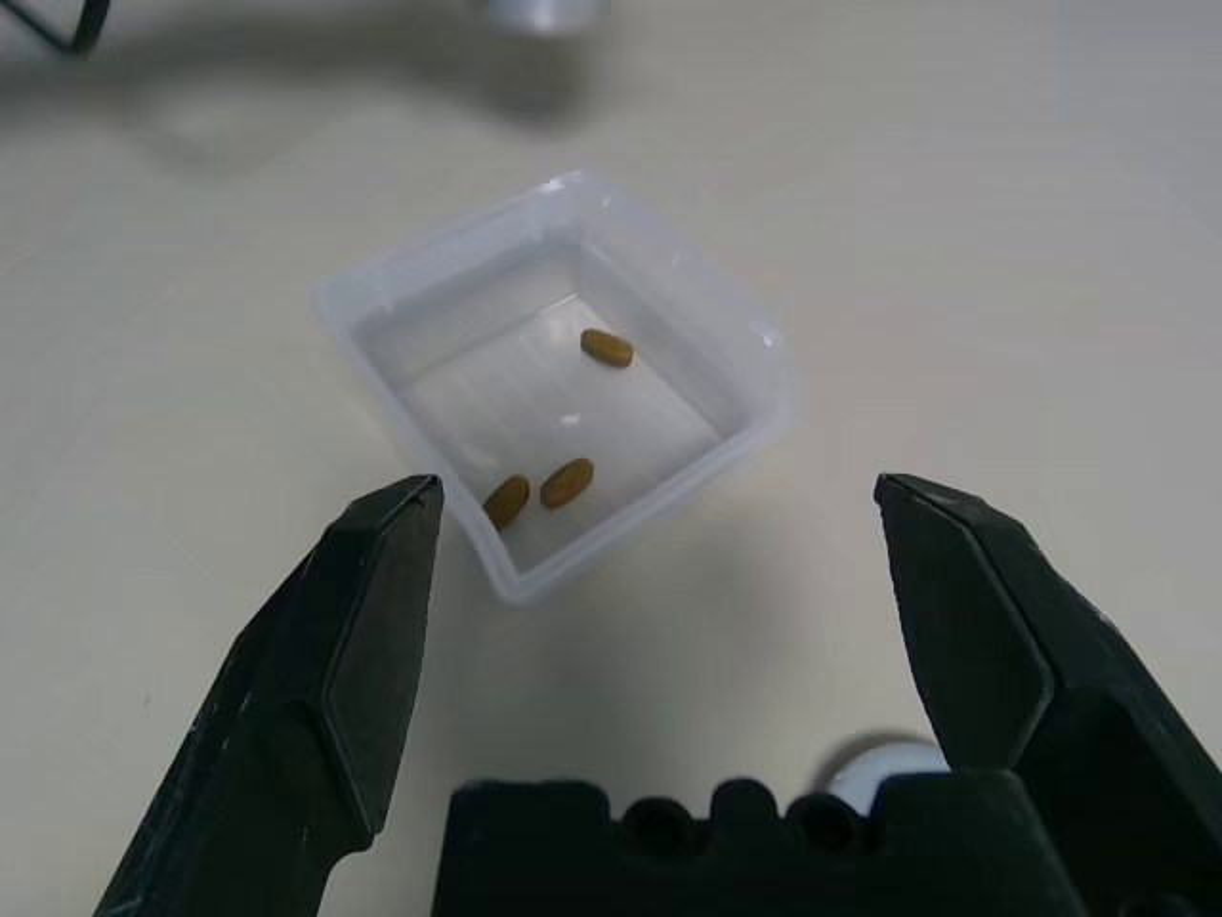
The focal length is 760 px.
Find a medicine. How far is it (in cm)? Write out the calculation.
Location: (568, 484)
Edges: (540, 502), (592, 467)
Span in pixels = sqrt((592 - 540)**2 + (502 - 467)**2) = 63 px
True span ~ 1.6 cm
Depth = focal length * true span / span in pixels = 760 * 1.6 / 63 = 19.3 cm
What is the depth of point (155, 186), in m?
0.280
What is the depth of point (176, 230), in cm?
26.6
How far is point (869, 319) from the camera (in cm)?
23.4
